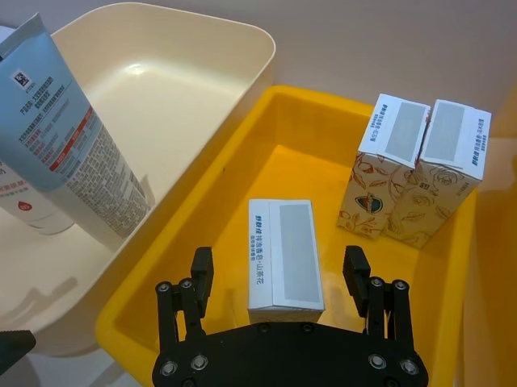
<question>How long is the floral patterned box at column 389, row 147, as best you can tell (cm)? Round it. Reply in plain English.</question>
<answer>The actual length of the floral patterned box at column 389, row 147 is close to 11 centimeters.</answer>
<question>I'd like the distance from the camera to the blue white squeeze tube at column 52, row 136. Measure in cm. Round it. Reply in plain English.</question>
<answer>The distance between the camera and the blue white squeeze tube at column 52, row 136 comes out to 17 centimeters.</answer>
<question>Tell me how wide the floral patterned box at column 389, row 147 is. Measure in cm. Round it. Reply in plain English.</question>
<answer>Width-wise, the floral patterned box at column 389, row 147 comes in at 3 centimeters.</answer>
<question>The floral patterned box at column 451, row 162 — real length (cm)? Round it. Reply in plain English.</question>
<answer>Lengthwise, the floral patterned box at column 451, row 162 comes in at around 11 centimeters.</answer>
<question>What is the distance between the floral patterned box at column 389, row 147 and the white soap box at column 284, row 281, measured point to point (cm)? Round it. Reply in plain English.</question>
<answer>A string stretched from the floral patterned box at column 389, row 147 to the white soap box at column 284, row 281 would measure 11 centimeters.</answer>
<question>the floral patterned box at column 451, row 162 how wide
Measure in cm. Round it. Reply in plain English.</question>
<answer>Measured across, the floral patterned box at column 451, row 162 comes to 3 centimeters.</answer>
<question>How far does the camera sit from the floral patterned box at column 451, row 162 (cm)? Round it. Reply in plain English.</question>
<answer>Seen from the camera, the floral patterned box at column 451, row 162 lies at a depth of 18 centimeters.</answer>
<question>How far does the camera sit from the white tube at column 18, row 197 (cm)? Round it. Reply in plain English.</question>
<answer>In camera coordinates, the white tube at column 18, row 197 has a depth of 25 centimeters.</answer>
